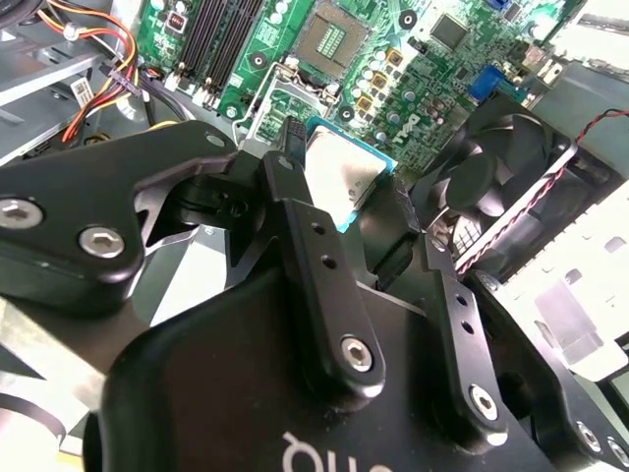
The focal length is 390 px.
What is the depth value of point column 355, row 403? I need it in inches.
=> 2.5 in.
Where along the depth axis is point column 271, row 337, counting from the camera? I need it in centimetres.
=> 7.0 cm.
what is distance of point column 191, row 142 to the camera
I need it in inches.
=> 4.0 in.
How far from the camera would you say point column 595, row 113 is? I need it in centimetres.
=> 19.9 cm.
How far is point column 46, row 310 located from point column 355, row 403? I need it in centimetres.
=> 5.3 cm.
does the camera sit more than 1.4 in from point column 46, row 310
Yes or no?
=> Yes.
